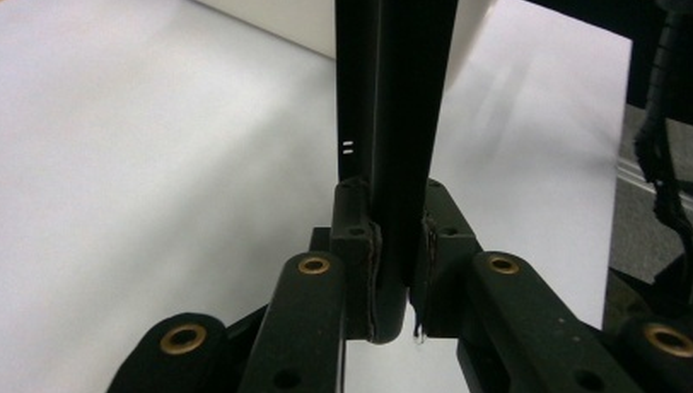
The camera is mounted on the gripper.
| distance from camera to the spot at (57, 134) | 9.4 inches |
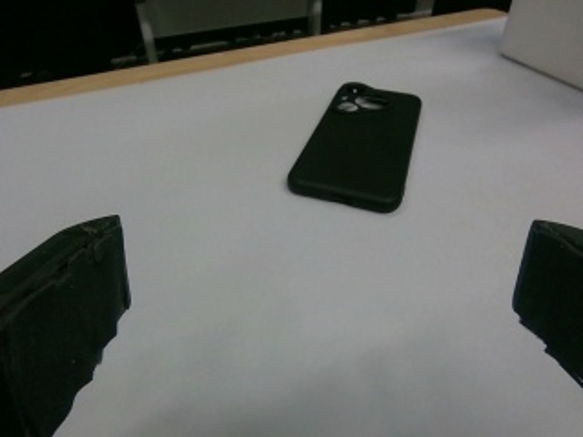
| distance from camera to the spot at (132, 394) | 6.6 inches |
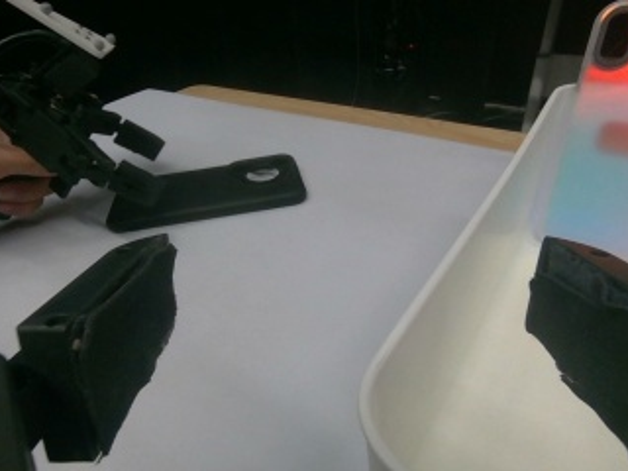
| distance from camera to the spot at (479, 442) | 7.3 inches |
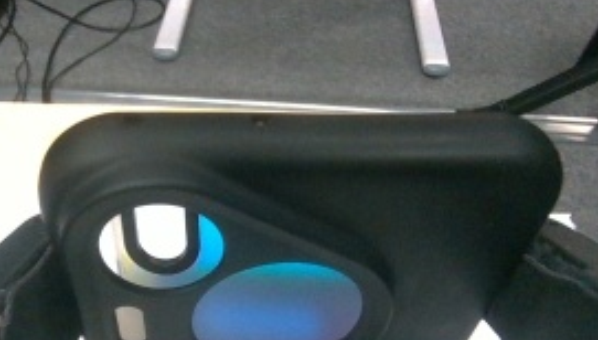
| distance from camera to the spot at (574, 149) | 51.0 inches |
